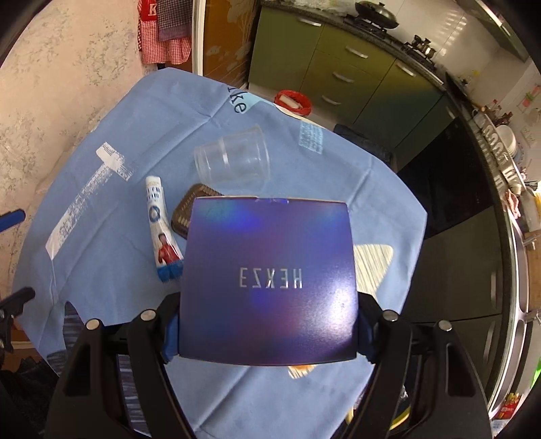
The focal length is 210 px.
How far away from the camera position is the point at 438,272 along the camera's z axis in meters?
0.63

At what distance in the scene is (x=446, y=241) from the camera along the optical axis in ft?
2.10

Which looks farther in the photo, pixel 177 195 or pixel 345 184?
pixel 345 184

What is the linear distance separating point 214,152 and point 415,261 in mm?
353

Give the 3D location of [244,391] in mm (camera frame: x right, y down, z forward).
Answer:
(-28, 198, 179)

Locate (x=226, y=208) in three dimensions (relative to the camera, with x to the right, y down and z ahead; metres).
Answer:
(-0.020, -0.006, 0.095)

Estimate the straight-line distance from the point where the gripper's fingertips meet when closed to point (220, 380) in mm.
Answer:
163

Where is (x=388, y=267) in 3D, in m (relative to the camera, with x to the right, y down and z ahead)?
(0.180, 0.070, 0.270)

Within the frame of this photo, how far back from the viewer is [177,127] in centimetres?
29.1

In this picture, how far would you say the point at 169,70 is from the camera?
1.067ft

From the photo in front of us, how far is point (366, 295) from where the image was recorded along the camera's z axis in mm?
86

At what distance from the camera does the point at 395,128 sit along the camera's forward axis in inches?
46.95

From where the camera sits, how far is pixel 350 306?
80 mm

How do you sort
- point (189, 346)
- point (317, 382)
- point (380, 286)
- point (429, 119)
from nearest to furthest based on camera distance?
point (189, 346) → point (317, 382) → point (380, 286) → point (429, 119)

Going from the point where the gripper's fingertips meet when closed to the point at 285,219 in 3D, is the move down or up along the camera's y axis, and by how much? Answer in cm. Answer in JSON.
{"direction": "up", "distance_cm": 3.7}

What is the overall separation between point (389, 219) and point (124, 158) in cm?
42.9

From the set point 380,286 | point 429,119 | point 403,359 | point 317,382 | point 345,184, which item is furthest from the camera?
point 429,119

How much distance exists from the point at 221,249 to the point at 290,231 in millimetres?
31

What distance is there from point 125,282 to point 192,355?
192 millimetres

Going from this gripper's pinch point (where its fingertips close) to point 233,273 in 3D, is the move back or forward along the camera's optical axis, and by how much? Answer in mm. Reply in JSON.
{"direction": "back", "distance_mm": 45}

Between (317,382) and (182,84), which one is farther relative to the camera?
(182,84)

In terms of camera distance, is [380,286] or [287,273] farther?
[380,286]

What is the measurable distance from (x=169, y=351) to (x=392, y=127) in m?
1.65

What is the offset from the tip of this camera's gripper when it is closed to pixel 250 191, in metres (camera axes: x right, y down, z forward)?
(-0.025, -0.075, 0.143)

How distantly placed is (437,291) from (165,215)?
92.6 cm

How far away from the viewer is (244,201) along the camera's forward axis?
9.7 cm

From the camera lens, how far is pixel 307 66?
3.463 feet
